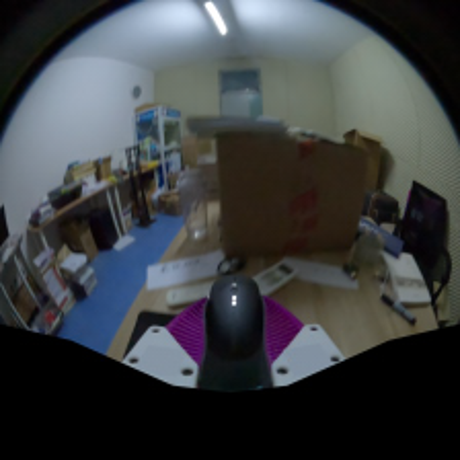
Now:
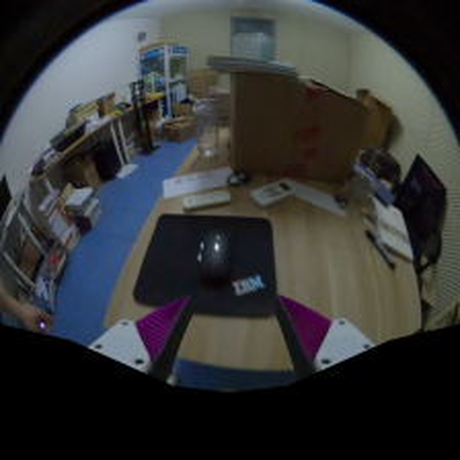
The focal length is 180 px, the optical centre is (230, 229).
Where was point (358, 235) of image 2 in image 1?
[374, 304]
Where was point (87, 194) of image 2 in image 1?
[82, 261]
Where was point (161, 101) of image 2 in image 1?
[157, 171]
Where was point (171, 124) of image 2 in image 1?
[167, 196]
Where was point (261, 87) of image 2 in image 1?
[248, 150]
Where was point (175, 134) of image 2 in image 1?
[171, 207]
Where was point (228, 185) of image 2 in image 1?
[219, 275]
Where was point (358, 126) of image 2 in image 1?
[360, 176]
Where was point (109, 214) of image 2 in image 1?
[105, 286]
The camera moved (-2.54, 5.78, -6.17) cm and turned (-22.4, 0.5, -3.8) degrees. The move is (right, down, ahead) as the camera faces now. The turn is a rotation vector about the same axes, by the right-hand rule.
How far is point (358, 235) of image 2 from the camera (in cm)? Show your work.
In image 1: (374, 304)
Lens distortion: too large to triangulate
Depth by eye ~ 38.6 cm
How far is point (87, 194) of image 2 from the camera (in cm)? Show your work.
In image 1: (82, 261)
Lens distortion: too large to triangulate
Depth by eye ~ 113.2 cm
